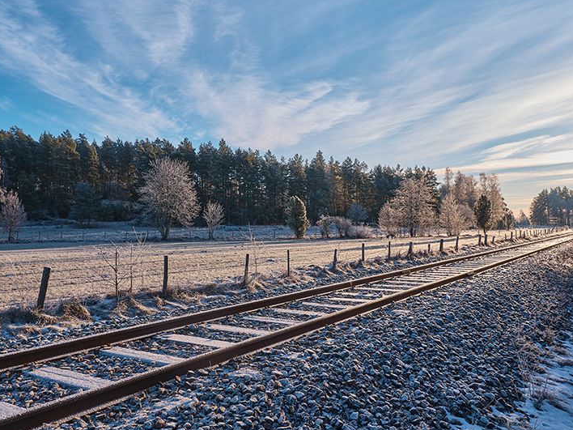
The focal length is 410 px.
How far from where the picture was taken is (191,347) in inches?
265

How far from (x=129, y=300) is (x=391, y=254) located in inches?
756

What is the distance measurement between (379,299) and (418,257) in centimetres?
1609

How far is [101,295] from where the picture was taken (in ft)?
37.4

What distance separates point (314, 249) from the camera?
106 feet

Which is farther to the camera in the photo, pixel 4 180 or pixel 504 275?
pixel 4 180

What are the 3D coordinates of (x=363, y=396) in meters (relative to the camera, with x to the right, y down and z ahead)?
(0.92, 2.17, 4.97)

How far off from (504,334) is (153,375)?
699cm

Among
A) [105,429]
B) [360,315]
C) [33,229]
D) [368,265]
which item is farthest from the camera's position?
[33,229]

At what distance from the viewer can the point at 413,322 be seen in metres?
8.20

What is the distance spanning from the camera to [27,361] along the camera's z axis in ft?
19.0

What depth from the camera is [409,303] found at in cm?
1039

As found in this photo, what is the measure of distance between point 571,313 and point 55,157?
77.5 m

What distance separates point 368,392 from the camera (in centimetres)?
508

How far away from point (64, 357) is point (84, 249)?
30713mm

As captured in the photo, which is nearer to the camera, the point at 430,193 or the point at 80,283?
the point at 80,283

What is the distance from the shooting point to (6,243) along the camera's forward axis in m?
40.6

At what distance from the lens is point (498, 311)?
10277 millimetres

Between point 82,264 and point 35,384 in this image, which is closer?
point 35,384

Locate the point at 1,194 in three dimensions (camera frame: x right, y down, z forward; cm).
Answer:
(-2876, -205, 3984)

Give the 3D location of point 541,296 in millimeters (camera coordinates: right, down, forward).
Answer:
(7722, 2478, 12822)

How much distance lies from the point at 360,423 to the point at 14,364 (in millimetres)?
4827

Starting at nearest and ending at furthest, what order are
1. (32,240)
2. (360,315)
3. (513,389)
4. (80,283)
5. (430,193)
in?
(513,389) → (360,315) → (80,283) → (32,240) → (430,193)
